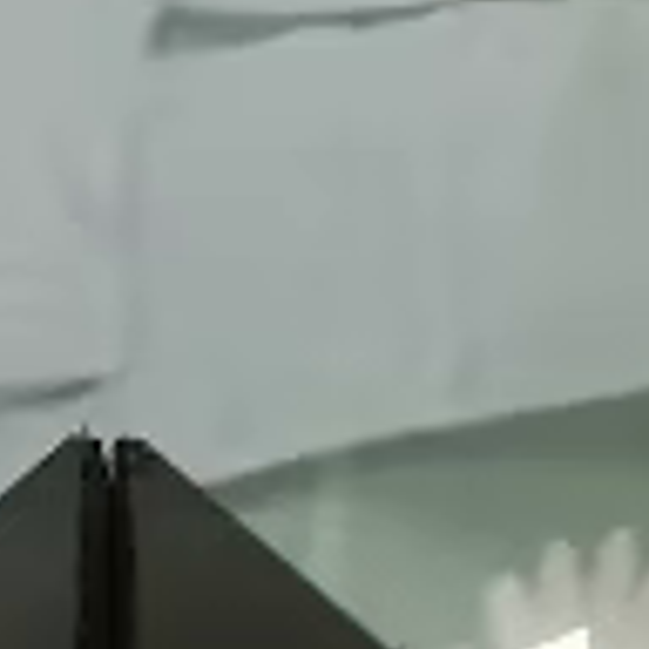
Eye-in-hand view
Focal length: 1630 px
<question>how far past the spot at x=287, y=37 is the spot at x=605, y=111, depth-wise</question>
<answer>6.0 centimeters.</answer>
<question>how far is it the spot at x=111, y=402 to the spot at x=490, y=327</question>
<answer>10.4 centimeters.</answer>
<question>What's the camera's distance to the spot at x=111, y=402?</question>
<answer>33.2 centimeters.</answer>
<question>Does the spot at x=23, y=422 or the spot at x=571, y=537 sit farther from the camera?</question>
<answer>The spot at x=571, y=537.</answer>
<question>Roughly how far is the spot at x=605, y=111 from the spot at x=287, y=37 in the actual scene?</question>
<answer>9.8 centimeters.</answer>
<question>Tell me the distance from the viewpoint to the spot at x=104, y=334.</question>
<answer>32.9 centimeters.</answer>
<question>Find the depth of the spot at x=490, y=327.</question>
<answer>39.3 centimeters.</answer>
